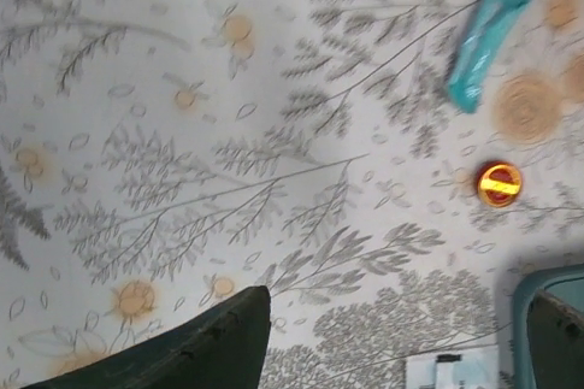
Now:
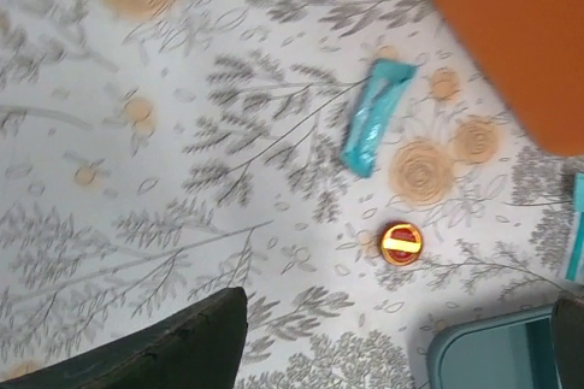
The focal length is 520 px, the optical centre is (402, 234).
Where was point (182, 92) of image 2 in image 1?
[282, 10]
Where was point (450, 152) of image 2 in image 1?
[560, 87]
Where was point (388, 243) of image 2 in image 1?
[486, 184]
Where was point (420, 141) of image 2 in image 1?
[529, 74]
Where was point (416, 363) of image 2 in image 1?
[500, 303]
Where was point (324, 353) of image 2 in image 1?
[412, 289]
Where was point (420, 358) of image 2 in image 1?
[506, 299]
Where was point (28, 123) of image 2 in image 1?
[128, 40]
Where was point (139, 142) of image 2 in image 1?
[238, 65]
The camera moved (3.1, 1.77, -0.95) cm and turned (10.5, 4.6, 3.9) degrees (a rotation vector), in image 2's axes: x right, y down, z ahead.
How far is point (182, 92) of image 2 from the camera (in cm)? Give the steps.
Same point in image 1: (282, 10)
Lens distortion: small
Corrected for the turn = (282, 10) rotated by (-10.5, -4.6, -3.9) degrees = (234, 122)
Shift in x = 234 - 182 = 52 px
Pixels from centre = 234 - 402 = -168 px
Depth = (focal length · move right - pixels from centre · move ahead) / shift = (520 · 3.1 - (-168) · (-0.95)) / 52 = (1612 - 159.6) / 52 = 1452.4 / 52 = 27.9 cm
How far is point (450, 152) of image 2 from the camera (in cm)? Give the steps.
Same point in image 1: (560, 87)
Lens distortion: small
Corrected for the turn = (560, 87) rotated by (-10.5, -4.6, -3.9) degrees = (504, 179)
Shift in x = 504 - 450 = 54 px
Pixels from centre = 504 - 402 = 102 px
Depth = (focal length · move right - pixels from centre · move ahead) / shift = (520 · 3.1 - 102 · (-0.95)) / 54 = (1612 - (-96.9)) / 54 = 1708.9 / 54 = 31.6 cm
